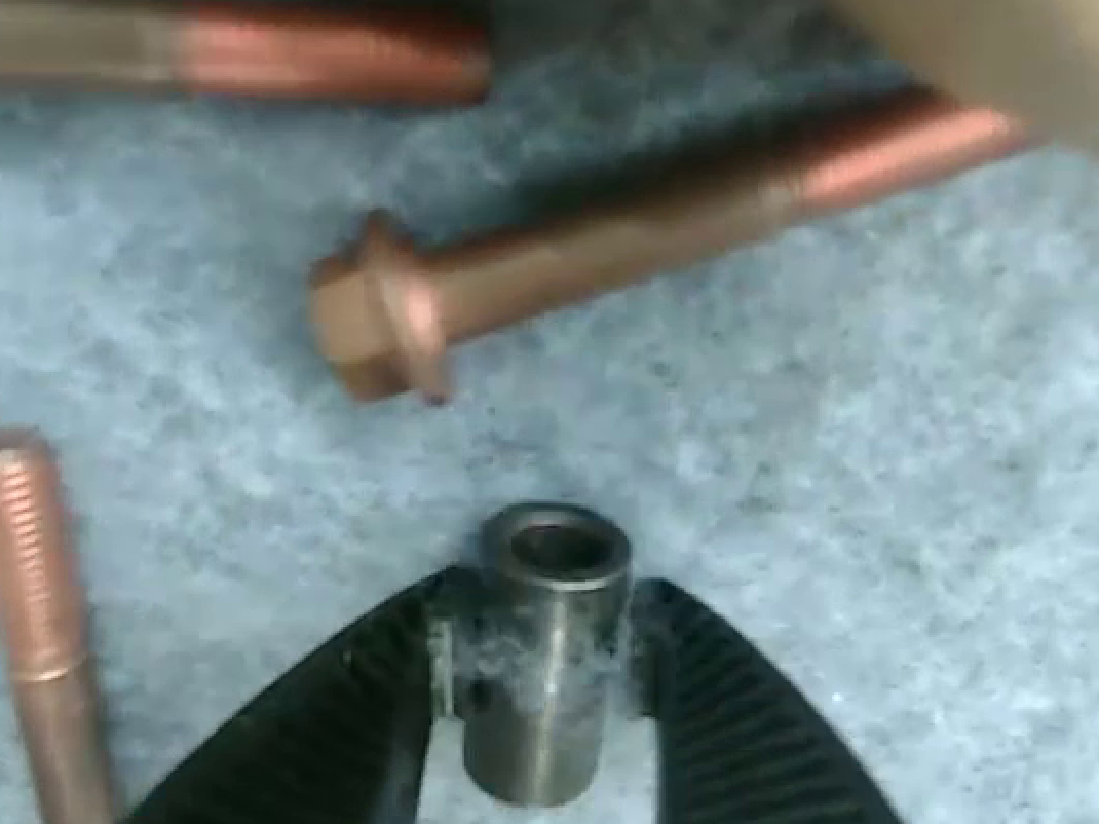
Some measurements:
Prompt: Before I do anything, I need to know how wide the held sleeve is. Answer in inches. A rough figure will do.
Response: 1

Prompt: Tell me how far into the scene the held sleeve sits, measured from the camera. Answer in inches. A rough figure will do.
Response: 4

